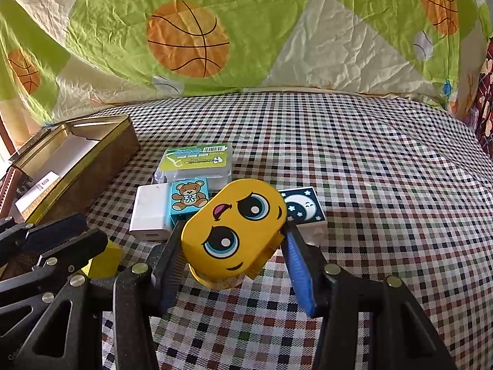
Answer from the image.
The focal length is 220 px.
Question: Trimming a strip off just one side edge, which side, left or right, would you crop to cut out the white block near (149,220) but keep the yellow face block near (225,239)?
Answer: Left

Question: Using a camera frame where z increases straight out from the lens, is the z value of the yellow face block near (225,239) smaller than that of the white block near (149,220)?
Answer: Yes

Question: When a scanner sweeps this picture from top to bottom, does it reach the white block near (149,220) later than the green label near (207,156)?
Answer: Yes

Question: A robot ignoring depth compares the image sizes of the yellow face block near (225,239) and the blue teddy-bear block near (189,194). Would it overestimate or underestimate the true size of the blue teddy-bear block near (189,194) relative to the yellow face block near (225,239)?
Answer: Underestimate

